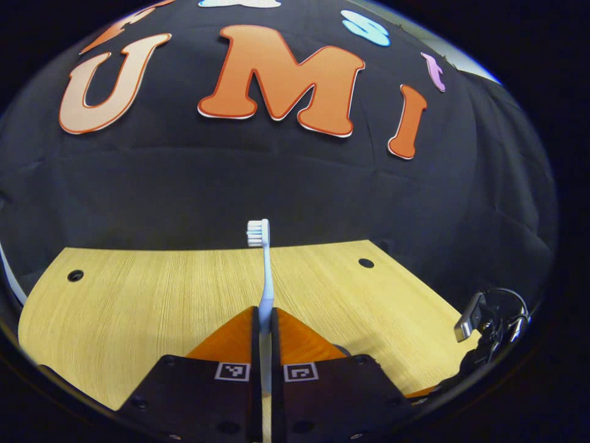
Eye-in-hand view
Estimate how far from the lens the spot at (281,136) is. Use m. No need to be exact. 0.40
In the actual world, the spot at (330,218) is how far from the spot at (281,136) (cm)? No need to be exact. 30
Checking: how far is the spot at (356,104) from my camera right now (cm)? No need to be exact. 40
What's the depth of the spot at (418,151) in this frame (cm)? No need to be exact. 55
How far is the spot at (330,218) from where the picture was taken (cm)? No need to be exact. 57
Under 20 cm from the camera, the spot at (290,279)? no
